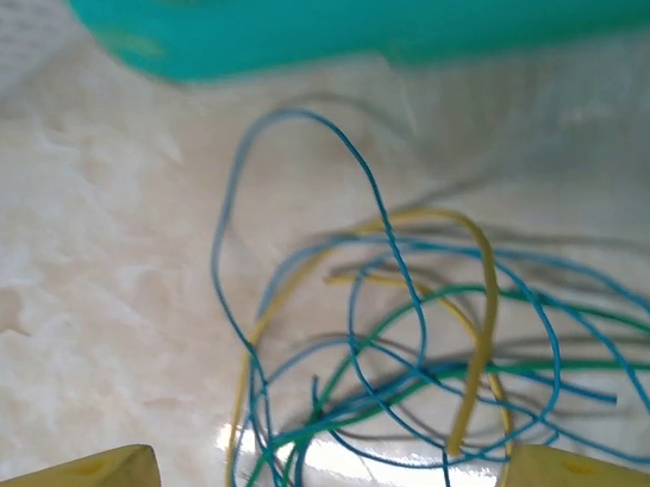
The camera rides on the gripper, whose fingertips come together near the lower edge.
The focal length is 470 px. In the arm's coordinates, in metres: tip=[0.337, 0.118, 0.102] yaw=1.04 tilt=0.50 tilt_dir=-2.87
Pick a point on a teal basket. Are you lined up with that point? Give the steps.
Teal basket: at (181, 41)
Spot straight below the gripper: (420, 360)
Gap right in the image ≈ -0.020 m
Gap up in the image ≈ 0.078 m
Image right, in the arm's axes = (cos(yaw), sin(yaw)) = (cos(1.04), sin(1.04)) = (0.506, 0.862)
Image up, in the arm's axes = (-sin(yaw), cos(yaw)) = (-0.862, 0.506)
Move = gap right × image right + gap up × image up = -0.020 × (0.506, 0.862) + 0.078 × (-0.862, 0.506) = (-0.077, 0.022) m
Target = tip + move = (0.337, 0.118) + (-0.077, 0.022) = (0.260, 0.140) m
Distance to move = √((-0.077)² + 0.022²) = 0.080 m
Lined up (within 0.02 m)? 0.080 ≥ 0.02, so no
